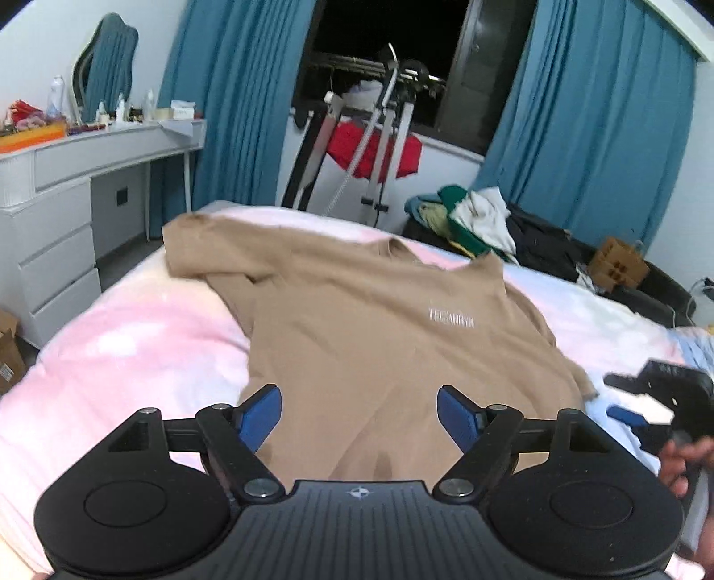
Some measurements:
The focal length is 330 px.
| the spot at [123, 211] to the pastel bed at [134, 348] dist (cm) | 192 |
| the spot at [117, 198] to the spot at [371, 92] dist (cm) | 169 |
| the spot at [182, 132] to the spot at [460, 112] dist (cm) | 159 |
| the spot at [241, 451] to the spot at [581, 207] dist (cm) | 199 |
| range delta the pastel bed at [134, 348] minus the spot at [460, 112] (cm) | -141 |
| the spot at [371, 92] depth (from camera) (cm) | 179 |
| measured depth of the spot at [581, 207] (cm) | 148 |
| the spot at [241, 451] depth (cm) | 7 |
